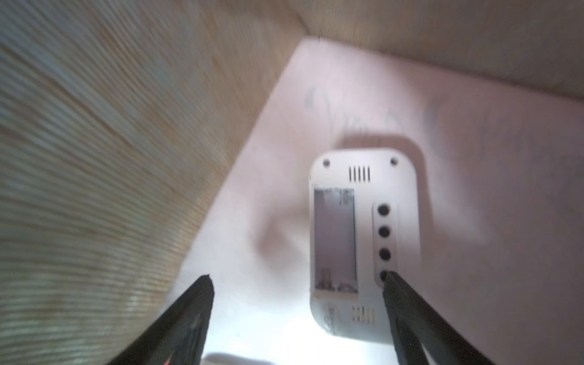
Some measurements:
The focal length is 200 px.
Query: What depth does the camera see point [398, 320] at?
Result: approximately 8.4 centimeters
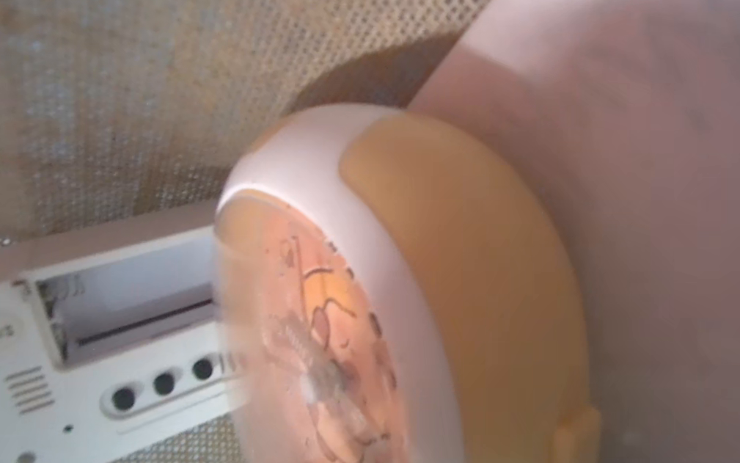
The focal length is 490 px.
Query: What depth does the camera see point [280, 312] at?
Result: approximately 9.9 centimeters
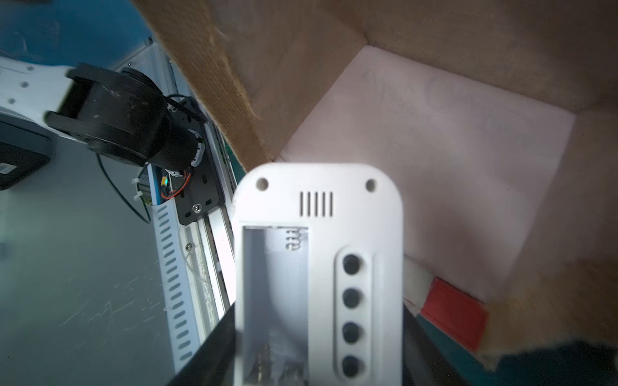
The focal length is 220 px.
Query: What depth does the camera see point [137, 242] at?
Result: approximately 32.5 centimeters
